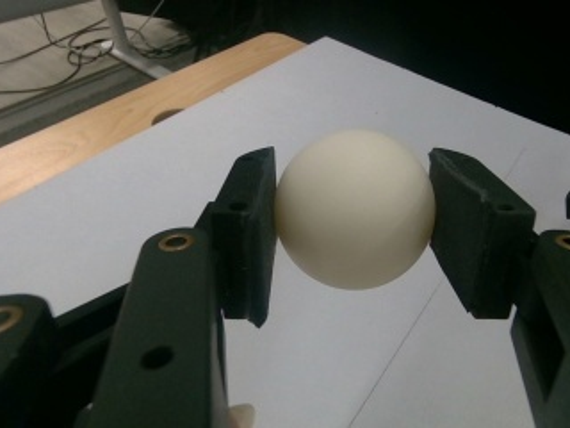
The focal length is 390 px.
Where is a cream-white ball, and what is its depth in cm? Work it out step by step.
Pixel: (355, 209)
Opposite edges: (276, 210), (433, 210)
Size in the image = 433 − 276 = 157 px
Actual size ≈ 4.2 cm
Distance from the camera = focal length × actual size ÷ size in the image = 390 × 4.2 ÷ 157 = 10.4 cm
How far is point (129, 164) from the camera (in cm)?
33.6
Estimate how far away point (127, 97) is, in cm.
44.5
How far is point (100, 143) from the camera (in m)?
0.386
